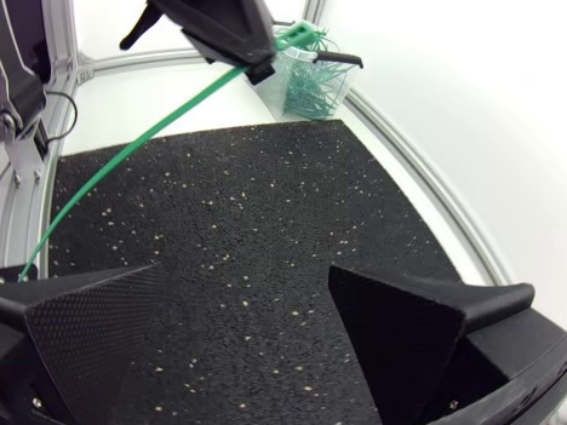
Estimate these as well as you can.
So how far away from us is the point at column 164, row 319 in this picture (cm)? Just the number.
26.5

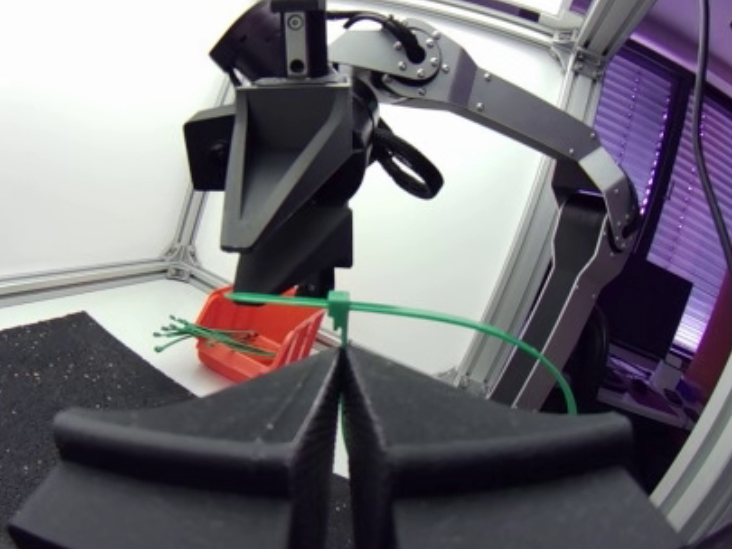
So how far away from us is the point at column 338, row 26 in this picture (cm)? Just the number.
79.1

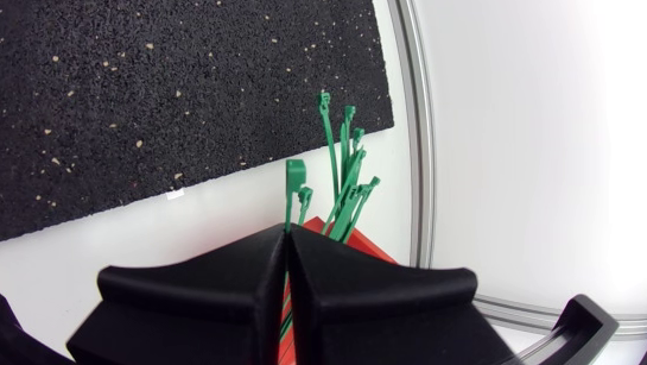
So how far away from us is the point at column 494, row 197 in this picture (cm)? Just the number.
42.2

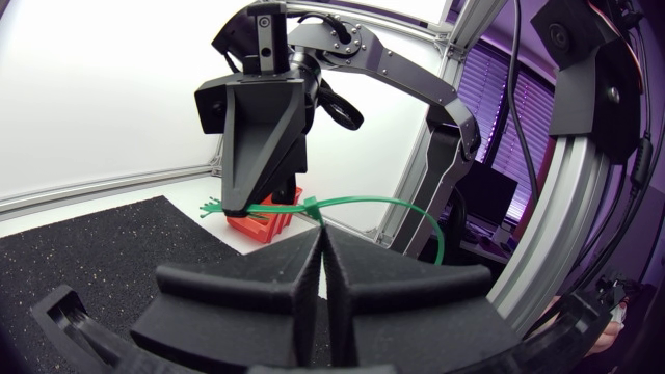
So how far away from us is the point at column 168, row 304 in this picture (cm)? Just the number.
3.2

